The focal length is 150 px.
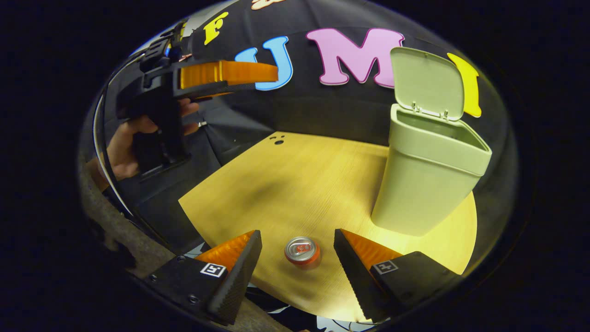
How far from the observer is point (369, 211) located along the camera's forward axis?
343mm

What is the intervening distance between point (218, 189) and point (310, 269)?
1.536ft

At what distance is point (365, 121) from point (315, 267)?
60.0cm

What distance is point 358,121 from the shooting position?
0.56 m

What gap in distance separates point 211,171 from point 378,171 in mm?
982

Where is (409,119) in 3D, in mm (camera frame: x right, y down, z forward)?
(282, -146, 258)

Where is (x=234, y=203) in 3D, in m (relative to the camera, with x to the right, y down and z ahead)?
(-0.202, 0.119, 0.457)

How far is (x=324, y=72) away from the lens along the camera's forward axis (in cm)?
42.3

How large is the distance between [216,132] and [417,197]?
107.9 centimetres

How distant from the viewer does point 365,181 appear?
43.8 cm

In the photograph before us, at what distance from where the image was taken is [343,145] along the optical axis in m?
0.65

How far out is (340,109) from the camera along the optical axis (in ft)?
1.81

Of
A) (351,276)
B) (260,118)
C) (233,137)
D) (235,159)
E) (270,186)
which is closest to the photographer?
(351,276)

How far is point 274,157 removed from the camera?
2.185ft

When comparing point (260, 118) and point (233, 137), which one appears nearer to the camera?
point (260, 118)

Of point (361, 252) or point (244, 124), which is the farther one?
point (244, 124)

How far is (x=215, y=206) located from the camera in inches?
17.81
